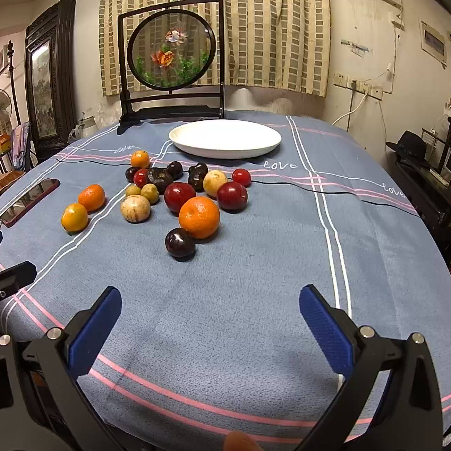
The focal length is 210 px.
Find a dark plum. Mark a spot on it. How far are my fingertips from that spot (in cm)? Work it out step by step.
Where the fingertips would meet: at (213, 285), depth ≈ 12.9 cm
Dark plum: at (180, 243), depth ≈ 20.8 cm
Ahead = object depth - fingertip depth = 20.8 - 12.9 = 7.9 cm
Right of the fingertips ≈ -3.2 cm
Down from the fingertips ≈ -2.0 cm
Straight-line distance = sqrt(ahead^2 + right^2 + down^2) = sqrt(7.9^2 + (-3.2)^2 + (-2.0)^2) = 8.8 cm
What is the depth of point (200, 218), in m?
0.219
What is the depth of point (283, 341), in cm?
14.1
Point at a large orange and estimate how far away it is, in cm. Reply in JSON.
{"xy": [199, 218], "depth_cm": 21.9}
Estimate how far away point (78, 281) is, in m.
0.184
